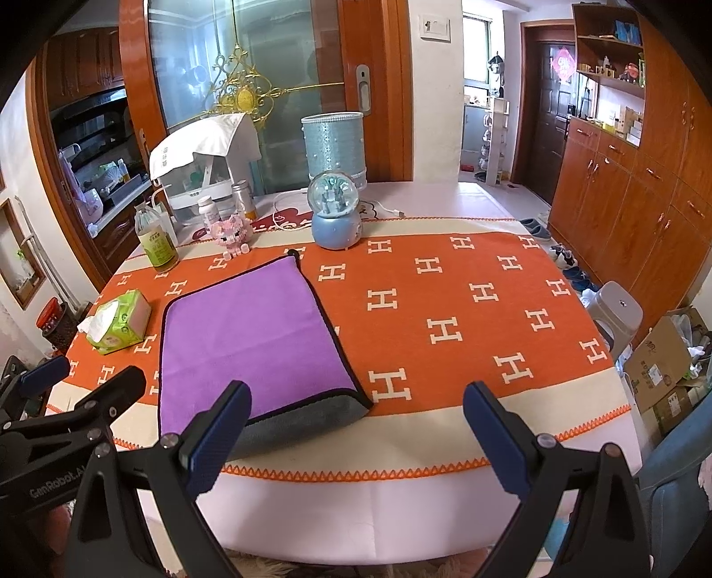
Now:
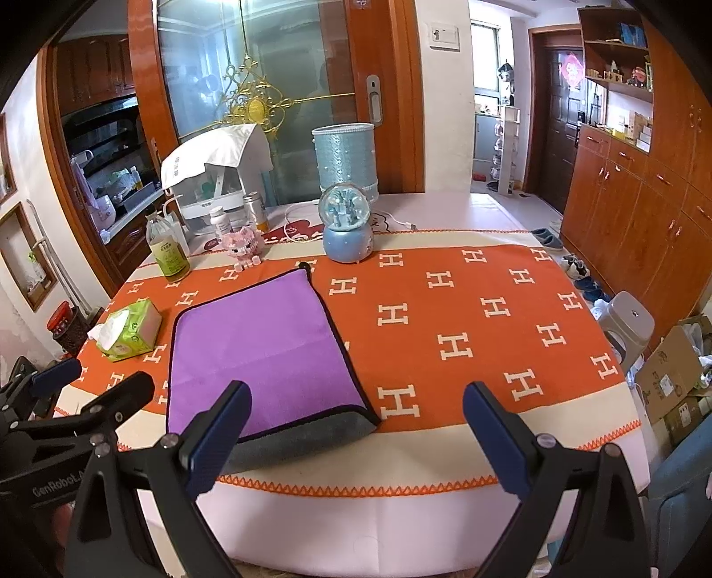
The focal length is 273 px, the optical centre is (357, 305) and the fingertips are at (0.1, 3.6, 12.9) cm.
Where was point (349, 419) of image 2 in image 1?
[341, 404]
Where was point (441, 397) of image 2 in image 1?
[432, 380]
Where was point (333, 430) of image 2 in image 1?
[326, 415]
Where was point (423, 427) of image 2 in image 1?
[415, 409]
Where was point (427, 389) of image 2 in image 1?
[418, 372]
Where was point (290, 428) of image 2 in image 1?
[282, 414]
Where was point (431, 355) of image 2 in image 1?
[421, 339]
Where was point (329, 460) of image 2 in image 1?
[322, 445]
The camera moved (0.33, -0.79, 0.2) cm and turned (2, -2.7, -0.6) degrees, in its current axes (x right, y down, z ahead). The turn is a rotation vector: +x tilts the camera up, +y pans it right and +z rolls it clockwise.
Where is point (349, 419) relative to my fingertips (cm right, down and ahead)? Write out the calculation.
Match in image 1: (341, 404)
Lens distortion: small
With the camera's turn undone = (341, 404) rotated by (-2, 2.7, 0.6) degrees = (353, 415)
Disparity in x = 353 - 349 = 4 px, too small to triangulate
Depth ~ 28.6 cm
Right of the camera ~ -0.8 cm
Down from the camera ~ 12.7 cm
Offset = (right, down, depth) - fingertips = (-0.8, 12.7, 28.6) - (0.1, 3.6, 12.9) = (-0.9, 9.1, 15.7) cm
Between the fingers? no
